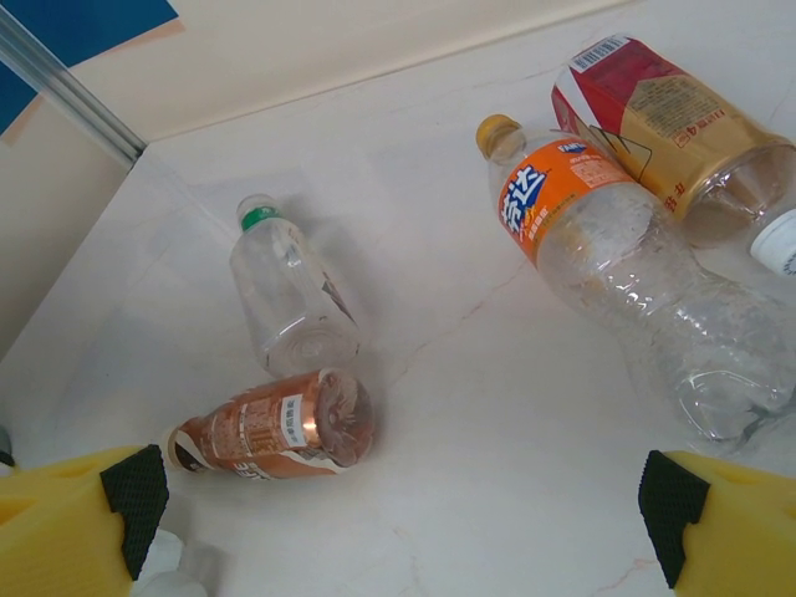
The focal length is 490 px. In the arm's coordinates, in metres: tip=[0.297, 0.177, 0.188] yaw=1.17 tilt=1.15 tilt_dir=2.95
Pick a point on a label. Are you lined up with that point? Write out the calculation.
Label: at (565, 168)
Spot straight below the gripper: (562, 580)
Offset right in the image: about 0.047 m
Offset up in the image: about 0.183 m
Image right, in the arm's axes = (cos(yaw), sin(yaw)) = (cos(1.17), sin(1.17)) = (0.390, 0.921)
Image up, in the arm's axes = (-sin(yaw), cos(yaw)) = (-0.921, 0.390)
Move = offset right * image right + offset up * image up = 0.047 * (0.390, 0.921) + 0.183 * (-0.921, 0.390) = (-0.150, 0.115) m
Goal = tip + move = (0.297, 0.177) + (-0.150, 0.115) = (0.147, 0.292) m
Length of the move = sqrt((-0.150)^2 + 0.115^2) = 0.189 m
Lined up (within 0.02 m)? 0.189 >= 0.02, so no
